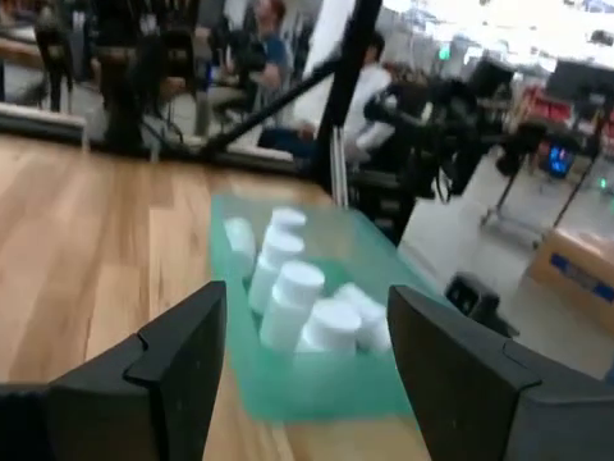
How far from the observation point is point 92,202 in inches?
19.42

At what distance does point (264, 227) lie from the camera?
49.0 centimetres

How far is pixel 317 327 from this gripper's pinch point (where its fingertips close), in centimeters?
18.0

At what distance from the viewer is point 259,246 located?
19.61 inches

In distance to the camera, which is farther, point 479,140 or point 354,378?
point 479,140

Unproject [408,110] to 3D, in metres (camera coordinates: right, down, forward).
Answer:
(0.227, -0.269, 0.954)

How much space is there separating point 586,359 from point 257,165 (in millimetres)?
2529

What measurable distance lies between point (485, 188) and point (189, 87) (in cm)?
478.1

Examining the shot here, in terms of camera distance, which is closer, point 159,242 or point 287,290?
point 287,290

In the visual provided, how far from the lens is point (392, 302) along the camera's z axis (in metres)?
0.107

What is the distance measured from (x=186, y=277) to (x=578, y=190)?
5105 mm

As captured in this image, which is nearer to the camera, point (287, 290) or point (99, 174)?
point (287, 290)

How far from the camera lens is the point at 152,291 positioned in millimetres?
371

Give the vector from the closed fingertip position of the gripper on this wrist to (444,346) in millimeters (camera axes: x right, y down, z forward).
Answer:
(24, 2, -30)

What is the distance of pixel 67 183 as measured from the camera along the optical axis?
52.1 centimetres

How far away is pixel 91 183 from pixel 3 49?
4.350ft

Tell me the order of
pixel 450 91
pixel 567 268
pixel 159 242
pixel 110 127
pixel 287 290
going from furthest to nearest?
1. pixel 567 268
2. pixel 450 91
3. pixel 110 127
4. pixel 159 242
5. pixel 287 290

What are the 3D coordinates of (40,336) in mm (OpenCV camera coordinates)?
(-195, 77, 286)

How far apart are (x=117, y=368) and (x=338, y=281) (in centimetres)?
43.5

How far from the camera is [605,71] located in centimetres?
370.5

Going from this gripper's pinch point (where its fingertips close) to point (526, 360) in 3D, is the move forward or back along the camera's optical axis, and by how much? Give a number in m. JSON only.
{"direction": "back", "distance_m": 0.040}

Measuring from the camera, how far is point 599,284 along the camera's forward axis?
2.951 m

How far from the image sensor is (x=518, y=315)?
2721 mm

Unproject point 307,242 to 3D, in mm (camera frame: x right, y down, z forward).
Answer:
(0, 15, 522)

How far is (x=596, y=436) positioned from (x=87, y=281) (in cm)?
38.5

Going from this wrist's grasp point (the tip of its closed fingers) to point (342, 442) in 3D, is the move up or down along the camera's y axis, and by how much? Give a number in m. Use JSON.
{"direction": "down", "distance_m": 0.125}

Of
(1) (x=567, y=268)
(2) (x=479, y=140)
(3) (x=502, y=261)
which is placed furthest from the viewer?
(3) (x=502, y=261)
